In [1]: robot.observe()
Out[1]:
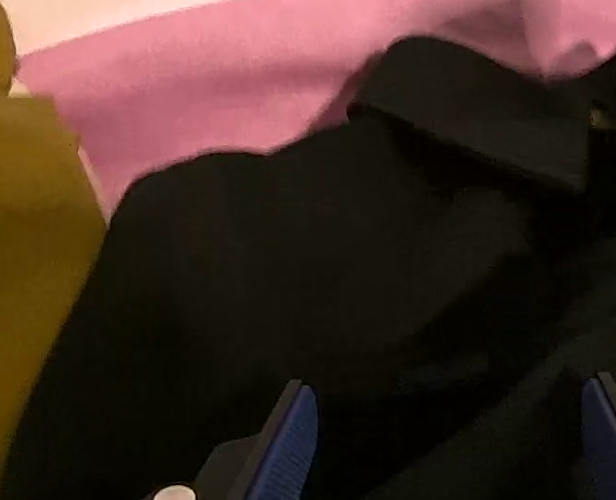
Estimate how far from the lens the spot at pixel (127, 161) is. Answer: 10.2 in
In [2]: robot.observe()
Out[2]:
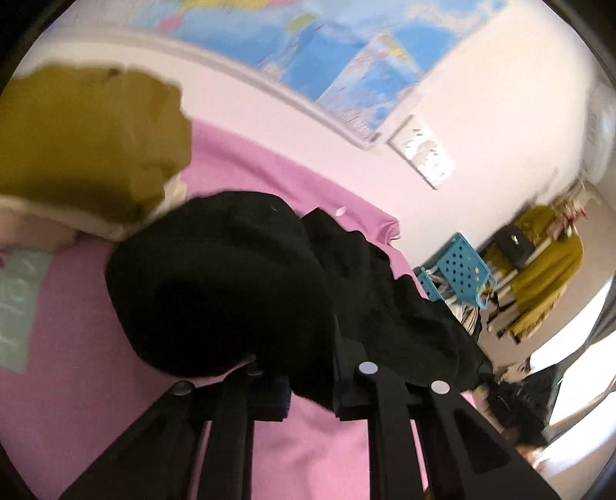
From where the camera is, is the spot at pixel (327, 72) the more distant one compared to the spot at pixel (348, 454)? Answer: Yes
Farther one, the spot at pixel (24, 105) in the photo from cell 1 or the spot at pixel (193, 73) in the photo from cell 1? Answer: The spot at pixel (193, 73) in the photo from cell 1
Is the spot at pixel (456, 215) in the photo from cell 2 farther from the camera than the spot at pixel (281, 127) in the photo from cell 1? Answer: Yes
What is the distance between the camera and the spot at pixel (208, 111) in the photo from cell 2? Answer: 11.8 in
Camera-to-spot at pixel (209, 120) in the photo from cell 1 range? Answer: 10.3 in
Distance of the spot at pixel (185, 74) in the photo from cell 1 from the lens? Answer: 10.1 in
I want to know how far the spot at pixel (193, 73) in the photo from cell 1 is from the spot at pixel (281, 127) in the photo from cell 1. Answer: 2.0 in
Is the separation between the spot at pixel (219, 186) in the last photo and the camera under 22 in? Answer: Yes
